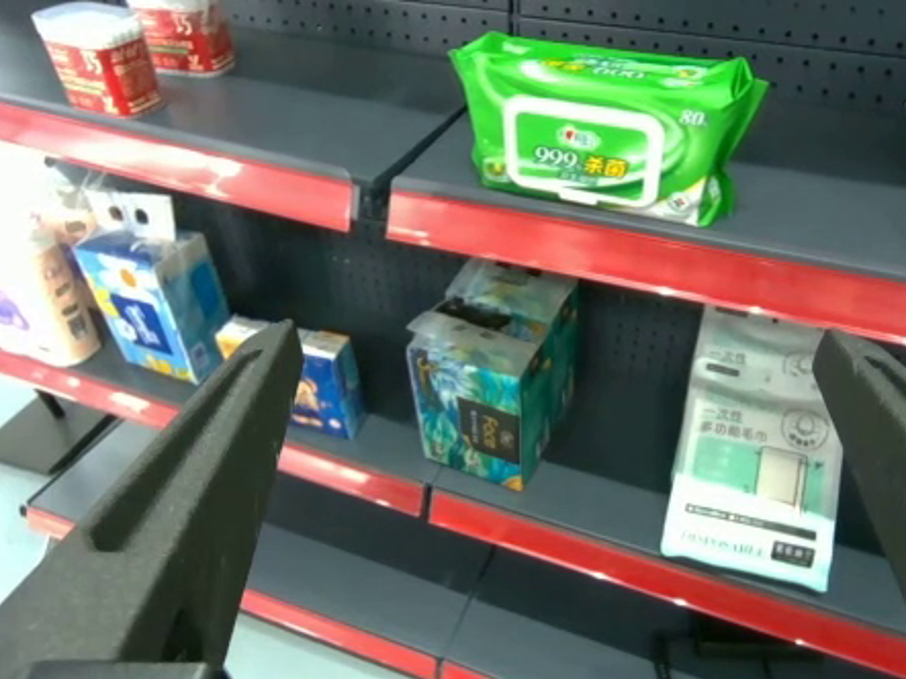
<question>How long is the green wipes pack at <606, 123>, as best you can tell? A rough figure will do.</question>
<answer>19 cm.</answer>
<question>How wide does the hand have to open to take the green wipes pack at <606, 123>? A rough figure will do.</question>
<answer>11 cm.</answer>
<question>What is the distance between the camera and the green wipes pack at <606, 123>? A rough figure will do.</question>
<answer>45 cm.</answer>
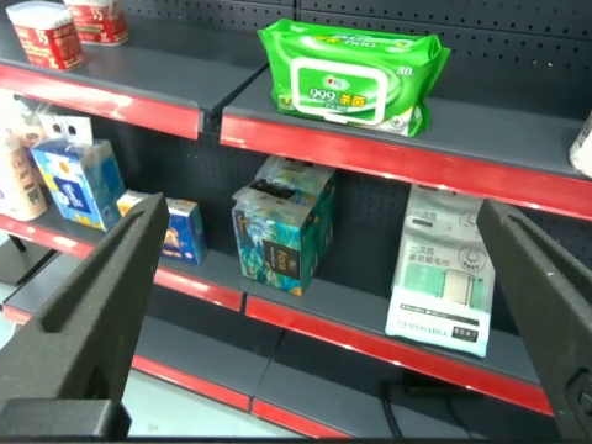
<question>What is the distance between the camera and the green wipes pack at <352, 74>? A rough figure will do.</question>
<answer>45 cm.</answer>
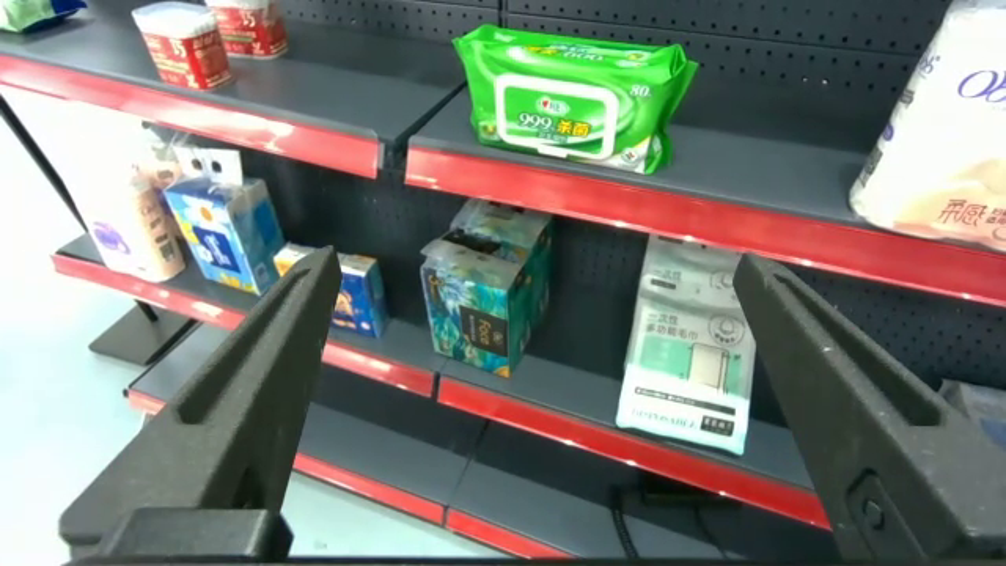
<question>What is the distance between the camera and the green wipes pack at <574, 99>? A rough figure will do.</question>
<answer>45 cm.</answer>
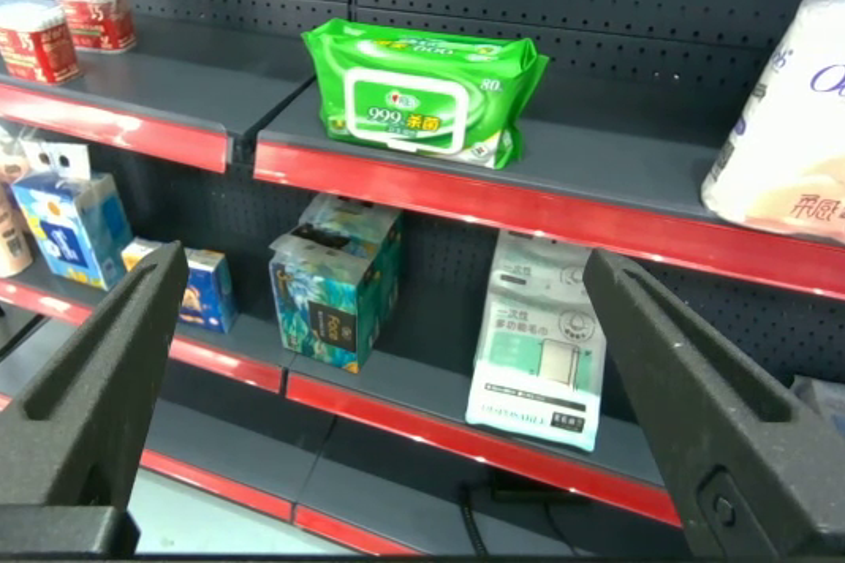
<question>What is the distance between the camera and the green wipes pack at <423, 89>? A rough figure will do.</question>
<answer>45 cm.</answer>
